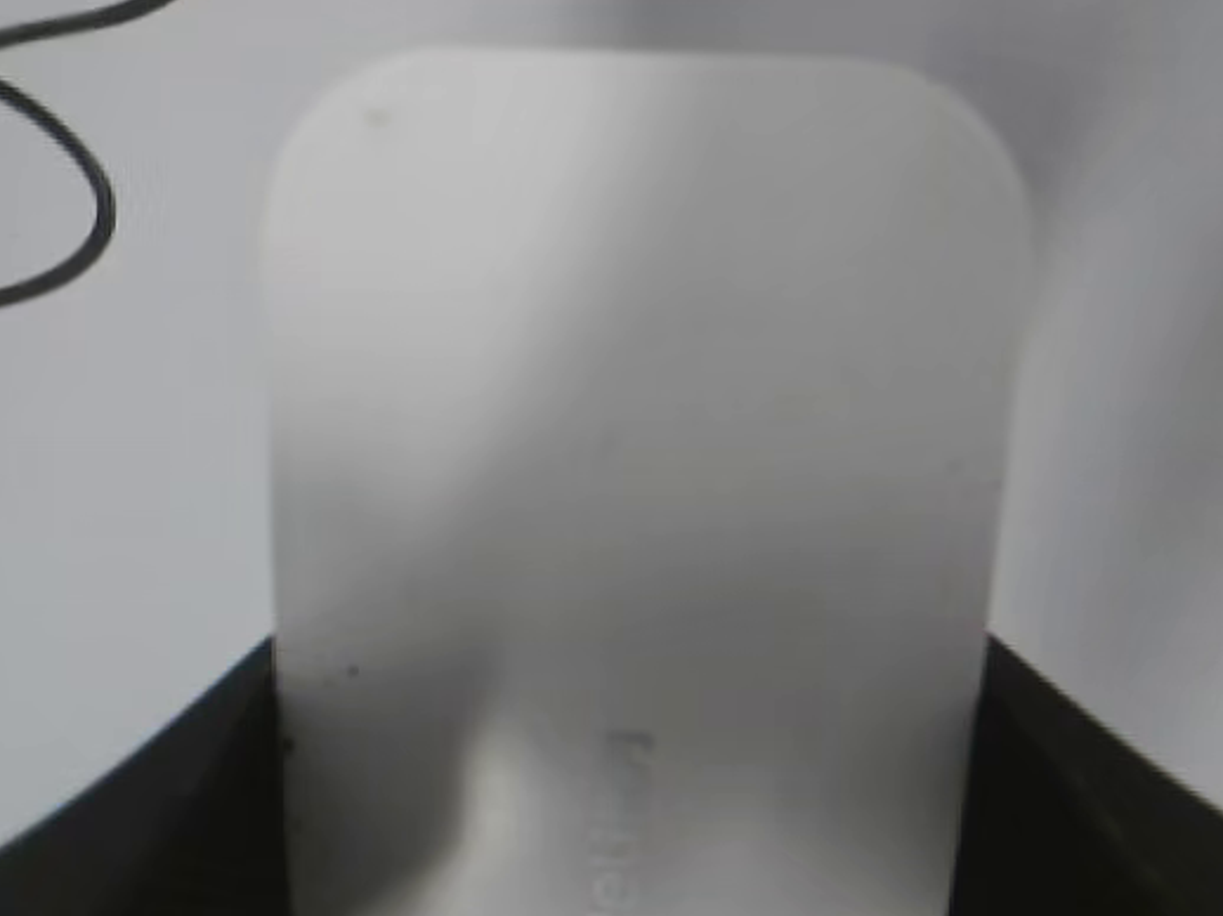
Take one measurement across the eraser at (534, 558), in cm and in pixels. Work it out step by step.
True size ≈ 6.0 cm
Endpoints: (277, 558), (992, 558)
Size in pixels = 992 - 277 = 715 px
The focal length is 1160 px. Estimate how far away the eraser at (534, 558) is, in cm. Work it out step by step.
Distance = focal length · true size / size in pixels = 1160 · 6.0 / 715 = 9.7 cm
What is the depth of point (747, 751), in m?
0.099
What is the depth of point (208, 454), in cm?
22.1
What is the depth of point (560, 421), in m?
0.094
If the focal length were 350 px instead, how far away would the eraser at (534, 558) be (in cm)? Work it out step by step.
Distance = focal length · true size / size in pixels = 350 · 6.0 / 715 = 2.9 cm
